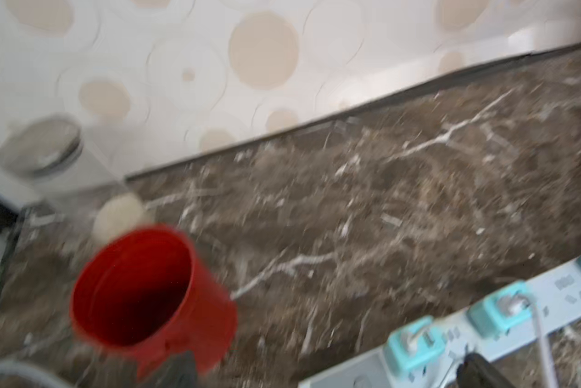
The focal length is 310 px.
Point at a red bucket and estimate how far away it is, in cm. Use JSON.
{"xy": [151, 307], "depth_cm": 31.0}
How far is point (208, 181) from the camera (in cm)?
44.4
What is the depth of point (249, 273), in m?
0.36
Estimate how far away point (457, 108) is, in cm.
49.4
